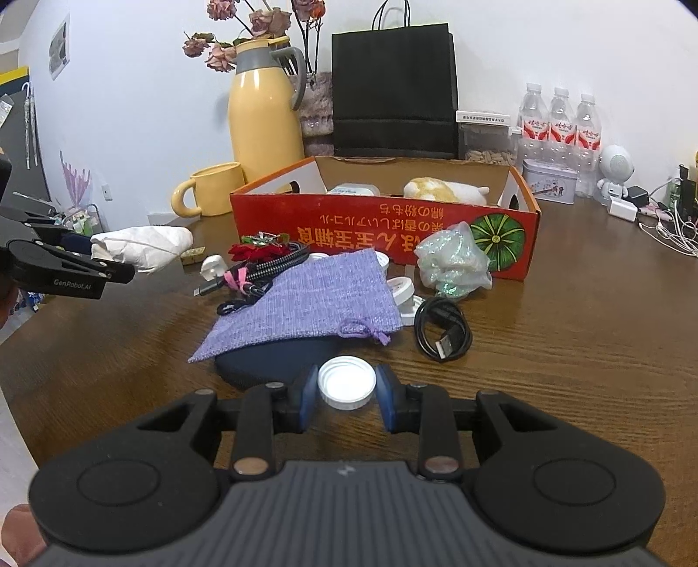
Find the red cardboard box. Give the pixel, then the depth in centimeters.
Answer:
(393,236), 30.6 centimeters

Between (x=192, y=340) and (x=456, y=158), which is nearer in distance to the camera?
(x=192, y=340)

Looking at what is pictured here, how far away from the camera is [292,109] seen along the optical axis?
523 mm

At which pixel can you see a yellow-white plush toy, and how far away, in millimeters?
(445, 190), 363 millimeters

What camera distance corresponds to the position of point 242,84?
1.586ft

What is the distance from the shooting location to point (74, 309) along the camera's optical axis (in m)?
0.305

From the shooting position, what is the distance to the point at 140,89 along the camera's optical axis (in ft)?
2.846

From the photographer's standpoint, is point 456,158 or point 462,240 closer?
point 462,240

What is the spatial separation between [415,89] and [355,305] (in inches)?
19.96

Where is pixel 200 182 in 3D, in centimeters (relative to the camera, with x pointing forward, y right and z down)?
(49.0, -25.0, -18.6)

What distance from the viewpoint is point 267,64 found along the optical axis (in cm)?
47.7

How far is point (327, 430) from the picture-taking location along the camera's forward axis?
17.2cm

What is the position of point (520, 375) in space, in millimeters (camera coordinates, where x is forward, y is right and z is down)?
(190, 114, 56)

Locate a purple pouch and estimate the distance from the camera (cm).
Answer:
(305, 292), 23.2 cm

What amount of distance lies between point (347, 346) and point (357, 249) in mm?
132

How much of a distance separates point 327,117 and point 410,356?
0.586 m

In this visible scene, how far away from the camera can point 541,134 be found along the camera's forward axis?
1.691 ft

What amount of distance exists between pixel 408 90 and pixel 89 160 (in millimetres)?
1637

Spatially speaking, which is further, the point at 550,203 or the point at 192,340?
the point at 550,203

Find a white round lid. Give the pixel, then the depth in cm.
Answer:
(346,383), 12.6 cm

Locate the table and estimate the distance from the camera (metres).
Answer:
(567, 371), 0.185 metres

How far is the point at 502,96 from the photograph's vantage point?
1.760 feet
